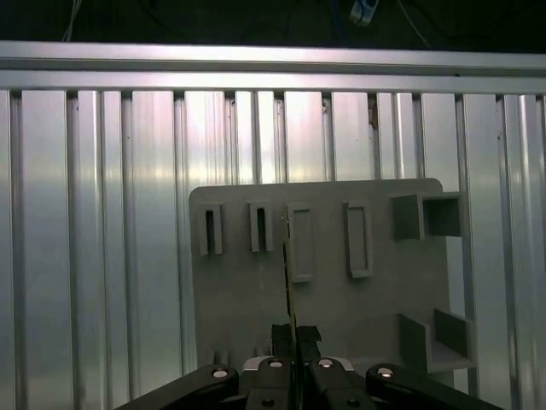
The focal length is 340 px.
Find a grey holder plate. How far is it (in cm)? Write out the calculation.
Pixel: (368, 264)
Edge pixels: (194, 283), (446, 274)
Apparent size = √((446 - 194)² + (283 - 274)²) = 252 px
Physical size ≈ 20.4 cm
Depth = focal length · physical size / apparent size = 340 · 20.4 / 252 = 27.5 cm
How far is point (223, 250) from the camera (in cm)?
25.7
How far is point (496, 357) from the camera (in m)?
0.288
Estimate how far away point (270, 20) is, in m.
1.090
